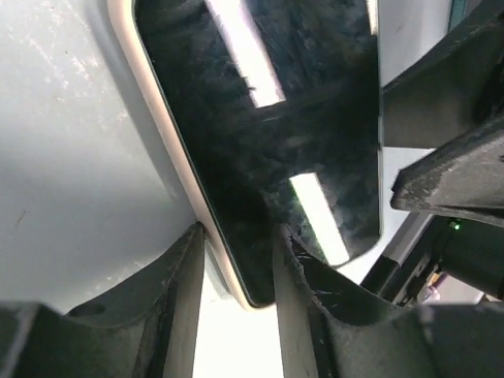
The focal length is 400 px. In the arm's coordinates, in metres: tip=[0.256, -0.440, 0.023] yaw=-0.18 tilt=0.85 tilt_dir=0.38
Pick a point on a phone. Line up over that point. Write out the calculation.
Phone: at (248, 37)
Spot straight below the gripper: (236, 230)
Error right in the image ≈ -0.002 m
Error up in the image ≈ 0.069 m
Image right, in the arm's axes = (cos(yaw), sin(yaw)) = (cos(-0.18), sin(-0.18)) = (0.984, -0.179)
Image up, in the arm's axes = (-sin(yaw), cos(yaw)) = (0.179, 0.984)
Move = error right × image right + error up × image up = -0.002 × (0.984, -0.179) + 0.069 × (0.179, 0.984) = (0.010, 0.068) m
Target = tip + move = (0.256, -0.440) + (0.010, 0.068) = (0.266, -0.372) m
Distance to move = √(0.010² + 0.068²) = 0.069 m
Lined up before moving (within 0.02 m)? 0.069 ≥ 0.02, so no
